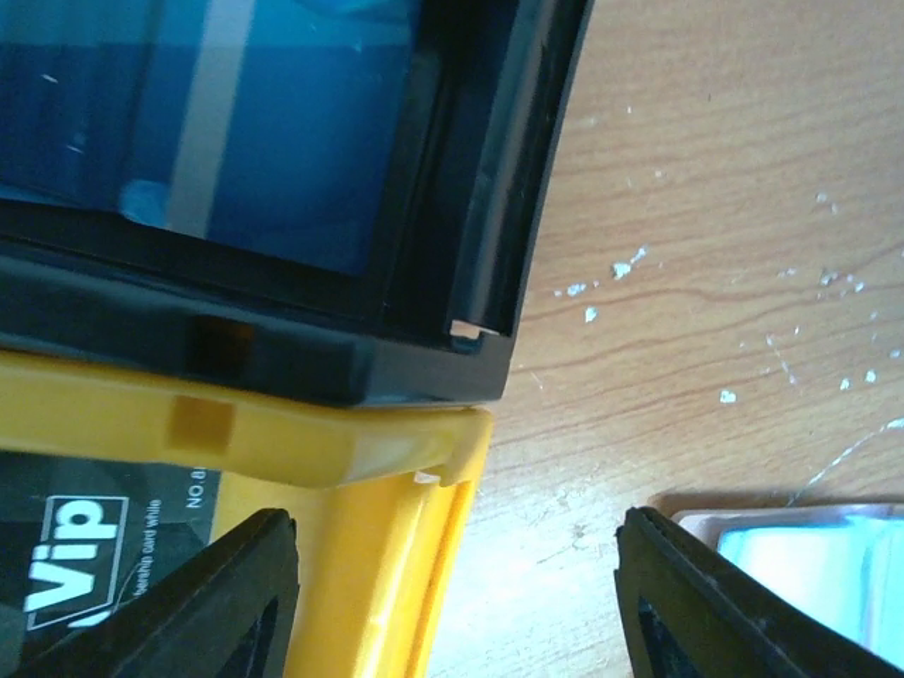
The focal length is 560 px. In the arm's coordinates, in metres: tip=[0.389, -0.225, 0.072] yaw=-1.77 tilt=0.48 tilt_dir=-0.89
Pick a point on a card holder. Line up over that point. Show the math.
Card holder: at (805, 544)
Where the gripper would land: (416, 491)
Error right in the picture ≈ 0.137 m
Error up in the picture ≈ -0.040 m
Picture right, in the arm's axes = (cos(yaw), sin(yaw)) = (cos(-1.77), sin(-1.77)) = (-0.198, -0.980)
Picture up, in the arm's axes = (-sin(yaw), cos(yaw)) = (0.980, -0.198)
Move = error right × picture right + error up × picture up = 0.137 × (-0.198, -0.980) + (-0.040) × (0.980, -0.198) = (-0.066, -0.126) m
New position = tip + move = (0.389, -0.225) + (-0.066, -0.126) = (0.323, -0.351) m
Length of the move = √((-0.066)² + (-0.126)²) = 0.142 m
Lined up before moving (within 0.02 m)? 0.142 ≥ 0.02, so no
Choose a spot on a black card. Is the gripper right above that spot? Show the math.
Black card: at (85, 558)
Where the gripper would land: (416, 491)
Error right in the picture ≈ -0.071 m
Error up in the picture ≈ -0.014 m
Picture right, in the arm's axes = (cos(yaw), sin(yaw)) = (cos(-1.77), sin(-1.77)) = (-0.198, -0.980)
Picture up, in the arm's axes = (-sin(yaw), cos(yaw)) = (0.980, -0.198)
Move = error right × picture right + error up × picture up = -0.071 × (-0.198, -0.980) + (-0.014) × (0.980, -0.198) = (0.000, 0.072) m
New position = tip + move = (0.389, -0.225) + (0.000, 0.072) = (0.389, -0.153) m
Length of the move = √(0.000² + 0.072²) = 0.072 m
Lined up (within 0.02 m)? 0.072 ≥ 0.02, so no
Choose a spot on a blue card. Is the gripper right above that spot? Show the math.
Blue card: at (212, 113)
Where the gripper would land: (416, 491)
Error right in the picture ≈ -0.041 m
Error up in the picture ≈ 0.086 m
Picture right, in the arm's axes = (cos(yaw), sin(yaw)) = (cos(-1.77), sin(-1.77)) = (-0.198, -0.980)
Picture up, in the arm's axes = (-sin(yaw), cos(yaw)) = (0.980, -0.198)
Move = error right × picture right + error up × picture up = -0.041 × (-0.198, -0.980) + 0.086 × (0.980, -0.198) = (0.092, 0.023) m
New position = tip + move = (0.389, -0.225) + (0.092, 0.023) = (0.481, -0.202) m
Length of the move = √(0.092² + 0.023²) = 0.095 m
Lined up (within 0.02 m)? 0.095 ≥ 0.02, so no
